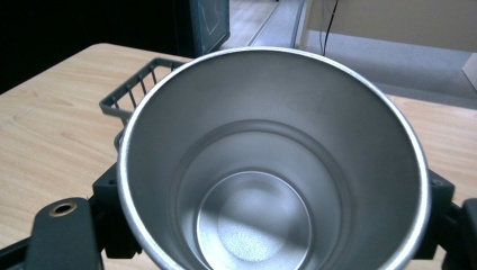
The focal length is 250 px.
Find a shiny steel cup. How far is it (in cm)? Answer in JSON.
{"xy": [272, 171], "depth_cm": 10.9}
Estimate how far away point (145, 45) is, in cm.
135.4
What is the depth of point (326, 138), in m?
0.08
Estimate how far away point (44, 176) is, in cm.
27.7
